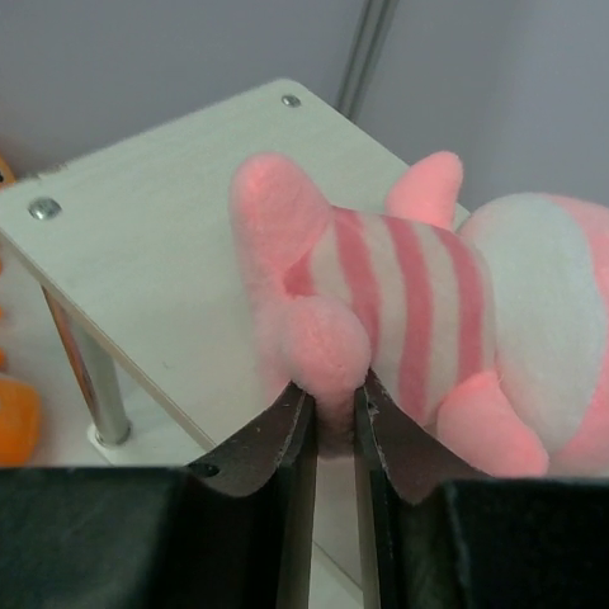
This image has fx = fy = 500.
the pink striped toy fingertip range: 67 mm.
